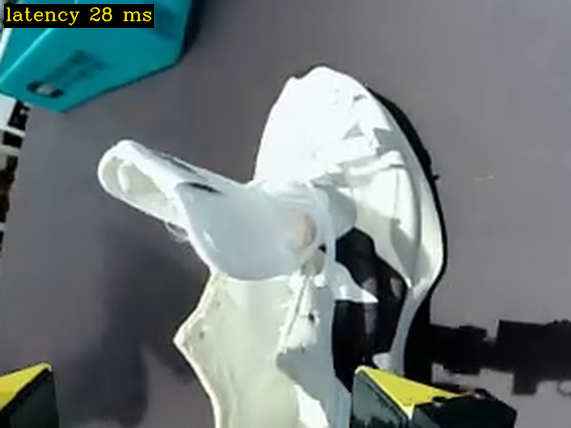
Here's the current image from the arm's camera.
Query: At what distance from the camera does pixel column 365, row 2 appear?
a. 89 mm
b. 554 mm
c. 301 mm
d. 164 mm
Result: c
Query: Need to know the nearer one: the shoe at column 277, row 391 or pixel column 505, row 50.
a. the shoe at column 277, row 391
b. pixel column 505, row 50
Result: a
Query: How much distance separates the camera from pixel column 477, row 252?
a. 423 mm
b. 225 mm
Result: b
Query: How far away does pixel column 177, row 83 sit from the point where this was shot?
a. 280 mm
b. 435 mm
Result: b
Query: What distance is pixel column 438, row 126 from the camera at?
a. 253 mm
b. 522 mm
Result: a
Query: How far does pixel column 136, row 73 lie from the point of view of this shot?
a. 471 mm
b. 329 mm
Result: a
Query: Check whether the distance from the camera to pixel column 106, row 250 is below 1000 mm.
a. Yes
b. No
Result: a
